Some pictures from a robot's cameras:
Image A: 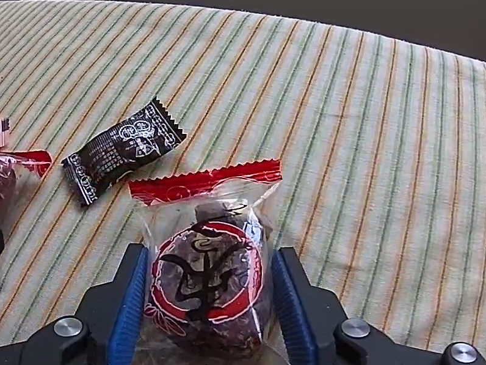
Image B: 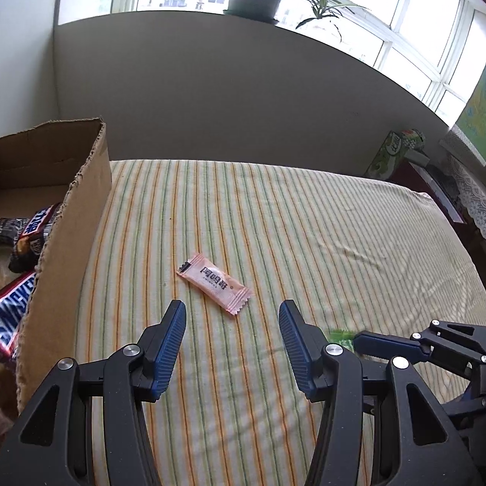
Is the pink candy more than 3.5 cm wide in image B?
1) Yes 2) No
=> 2
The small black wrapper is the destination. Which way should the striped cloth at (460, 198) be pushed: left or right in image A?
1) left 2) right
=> 1
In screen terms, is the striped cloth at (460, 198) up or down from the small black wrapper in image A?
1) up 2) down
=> 2
